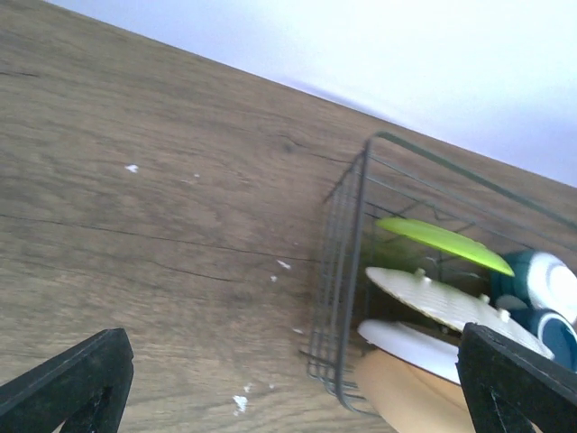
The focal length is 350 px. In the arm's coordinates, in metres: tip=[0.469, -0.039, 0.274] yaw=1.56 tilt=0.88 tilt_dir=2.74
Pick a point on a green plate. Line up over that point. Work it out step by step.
Green plate: pixel (452, 243)
Spot straight below the gripper: (177, 351)
Gap right in the picture ≈ 0.224 m
Gap up in the picture ≈ 0.093 m
Picture right, in the arm's axes = (cos(yaw), sin(yaw)) = (cos(1.56), sin(1.56)) = (0.011, 1.000)
Picture up, in the arm's axes = (-sin(yaw), cos(yaw)) = (-1.000, 0.011)
Move = gap right × picture right + gap up × picture up = 0.224 × (0.011, 1.000) + 0.093 × (-1.000, 0.011) = (-0.091, 0.225) m
Goal = tip + move = (0.469, -0.039) + (-0.091, 0.225) = (0.378, 0.186) m
Length of the move = √((-0.091)² + 0.225²) = 0.243 m
Lined up already (within 0.02 m)? 0.243 ≥ 0.02, so no
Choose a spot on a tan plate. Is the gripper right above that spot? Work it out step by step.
Tan plate: pixel (439, 301)
Spot straight below the gripper: (177, 351)
Gap right in the picture ≈ 0.196 m
Gap up in the picture ≈ 0.037 m
Picture right, in the arm's axes = (cos(yaw), sin(yaw)) = (cos(1.56), sin(1.56)) = (0.011, 1.000)
Picture up, in the arm's axes = (-sin(yaw), cos(yaw)) = (-1.000, 0.011)
Move = gap right × picture right + gap up × picture up = 0.196 × (0.011, 1.000) + 0.037 × (-1.000, 0.011) = (-0.035, 0.196) m
Goal = tip + move = (0.469, -0.039) + (-0.035, 0.196) = (0.434, 0.157) m
Length of the move = √((-0.035)² + 0.196²) = 0.199 m
Lined up (within 0.02 m)? 0.199 ≥ 0.02, so no
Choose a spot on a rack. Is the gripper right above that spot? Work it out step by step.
Rack: pixel (395, 178)
Spot straight below the gripper: (177, 351)
Gap right in the picture ≈ 0.271 m
Gap up in the picture ≈ 0.225 m
Picture right, in the arm's axes = (cos(yaw), sin(yaw)) = (cos(1.56), sin(1.56)) = (0.011, 1.000)
Picture up, in the arm's axes = (-sin(yaw), cos(yaw)) = (-1.000, 0.011)
Move = gap right × picture right + gap up × picture up = 0.271 × (0.011, 1.000) + 0.225 × (-1.000, 0.011) = (-0.222, 0.273) m
Goal = tip + move = (0.469, -0.039) + (-0.222, 0.273) = (0.247, 0.234) m
Length of the move = √((-0.222)² + 0.273²) = 0.352 m
Lined up (within 0.02 m)? 0.352 ≥ 0.02, so no
